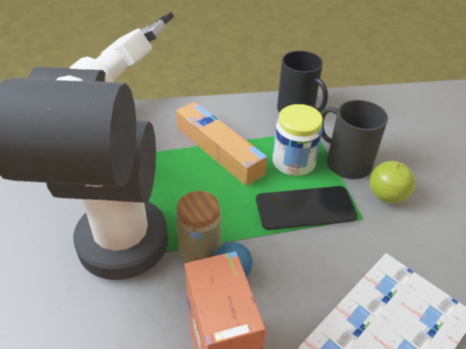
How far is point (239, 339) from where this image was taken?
17.94 inches

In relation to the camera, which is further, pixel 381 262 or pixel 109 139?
pixel 381 262

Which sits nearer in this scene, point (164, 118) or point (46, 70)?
point (46, 70)

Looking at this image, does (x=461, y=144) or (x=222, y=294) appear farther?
(x=461, y=144)

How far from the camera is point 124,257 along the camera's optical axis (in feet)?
2.151

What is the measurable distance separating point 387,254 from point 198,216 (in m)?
0.292

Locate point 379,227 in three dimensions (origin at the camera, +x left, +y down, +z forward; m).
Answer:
(-0.233, 0.085, 0.751)

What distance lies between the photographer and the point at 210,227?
63.2 centimetres

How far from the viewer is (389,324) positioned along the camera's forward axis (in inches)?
24.43

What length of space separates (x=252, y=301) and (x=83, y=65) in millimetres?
542

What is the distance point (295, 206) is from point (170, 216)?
0.667 ft

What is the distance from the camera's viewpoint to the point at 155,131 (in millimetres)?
908

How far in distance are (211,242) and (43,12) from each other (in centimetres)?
266.2

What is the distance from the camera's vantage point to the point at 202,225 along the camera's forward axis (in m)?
0.623

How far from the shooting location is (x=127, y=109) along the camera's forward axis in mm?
475

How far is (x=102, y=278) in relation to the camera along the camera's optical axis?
667mm

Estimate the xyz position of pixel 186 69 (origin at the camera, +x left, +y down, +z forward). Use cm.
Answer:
(23.7, -53.9, 242.4)

